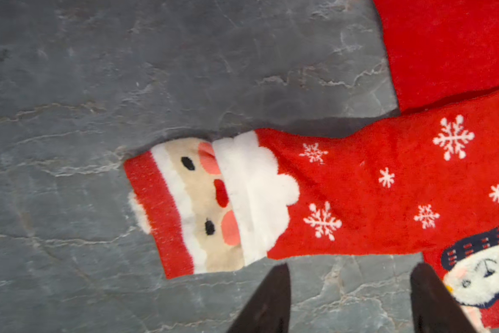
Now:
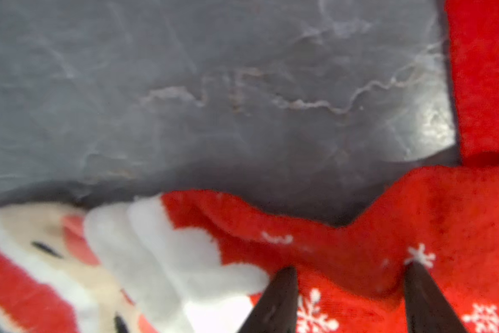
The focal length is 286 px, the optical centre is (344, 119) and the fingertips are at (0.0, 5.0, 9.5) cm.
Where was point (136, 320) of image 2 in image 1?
[221, 220]
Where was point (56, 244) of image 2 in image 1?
[194, 158]
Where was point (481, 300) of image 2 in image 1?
[422, 201]
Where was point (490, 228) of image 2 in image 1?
[418, 149]
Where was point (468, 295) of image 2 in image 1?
[414, 199]
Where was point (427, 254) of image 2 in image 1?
[390, 174]
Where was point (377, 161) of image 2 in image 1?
[367, 113]
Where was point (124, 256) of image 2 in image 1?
[230, 164]
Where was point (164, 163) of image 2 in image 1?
[263, 117]
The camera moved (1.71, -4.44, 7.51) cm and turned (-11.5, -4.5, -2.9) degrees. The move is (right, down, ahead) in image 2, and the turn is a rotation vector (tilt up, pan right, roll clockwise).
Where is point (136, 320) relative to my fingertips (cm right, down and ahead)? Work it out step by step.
Same point in image 1: (221, 220)
Lens distortion: small
With the camera's turn undone = (221, 220) rotated by (11.5, 4.5, 2.9) degrees = (249, 152)
Disparity in y = 152 - 320 = -168 px
Pixels from centre = 152 - 119 = 33 px
Depth = (focal length * move down - pixels from centre * move ahead) / disparity = (286 * (-4.44) - 33 * 7.51) / (-168) = (-1269.84 - 247.83) / (-168) = -1517.67 / (-168) = 9.0 cm
Right of the camera: about -6.6 cm
Down from the camera: about 6.0 cm
Offset = (right, down, depth) - fingertips = (-6.6, 6.0, 9.0) - (0.0, 5.0, 9.5) = (-6.6, 1.0, -0.5) cm
If I closed now, would that point be between the fingertips? no
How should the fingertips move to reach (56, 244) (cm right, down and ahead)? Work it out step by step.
Same point in image 1: (194, 158)
Lens distortion: small
With the camera's turn undone = (194, 158) rotated by (11.5, 4.5, 2.9) degrees = (222, 93)
Disparity in x = 222 - 56 = 166 px
Pixels from centre = 222 - 344 = -122 px
Depth = (focal length * move right - pixels from centre * move ahead) / disparity = (286 * 1.71 - (-122) * 7.51) / 166 = (489.06 - (-916.22)) / 166 = 1405.28 / 166 = 8.5 cm
Right of the camera: about -8.6 cm
Down from the camera: about 3.5 cm
Offset = (right, down, depth) - fingertips = (-8.6, 3.5, 8.5) - (0.0, 5.0, 9.5) = (-8.6, -1.5, -1.0) cm
If I closed now, would that point be between the fingertips? no
